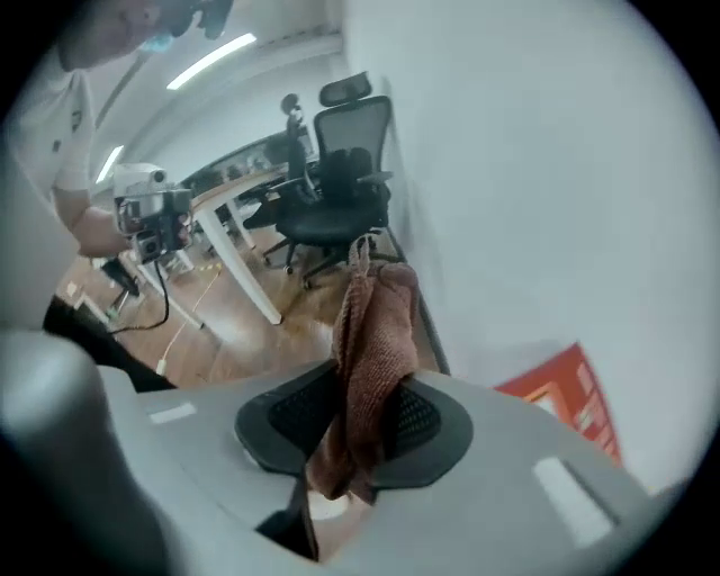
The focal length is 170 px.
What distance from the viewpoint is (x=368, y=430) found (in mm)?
81

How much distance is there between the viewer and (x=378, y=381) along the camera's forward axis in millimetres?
83

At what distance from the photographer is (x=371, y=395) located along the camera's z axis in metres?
0.082

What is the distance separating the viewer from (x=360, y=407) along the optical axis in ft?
0.270

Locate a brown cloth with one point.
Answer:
(365, 339)

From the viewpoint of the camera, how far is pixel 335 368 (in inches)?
3.75

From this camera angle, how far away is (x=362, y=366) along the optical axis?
0.292 feet

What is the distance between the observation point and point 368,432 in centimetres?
8.1

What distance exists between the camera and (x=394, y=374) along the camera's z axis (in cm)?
8.3
